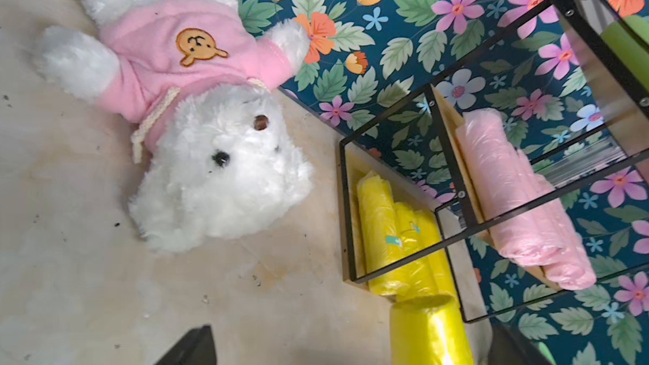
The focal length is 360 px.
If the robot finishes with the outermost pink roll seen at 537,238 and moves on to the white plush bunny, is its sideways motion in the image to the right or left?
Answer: left
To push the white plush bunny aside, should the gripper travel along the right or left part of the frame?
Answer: left
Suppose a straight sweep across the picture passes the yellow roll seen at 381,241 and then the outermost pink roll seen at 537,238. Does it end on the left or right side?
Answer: right
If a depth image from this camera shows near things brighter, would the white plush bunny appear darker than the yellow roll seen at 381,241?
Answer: no
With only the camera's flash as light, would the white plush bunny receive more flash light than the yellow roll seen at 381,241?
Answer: yes
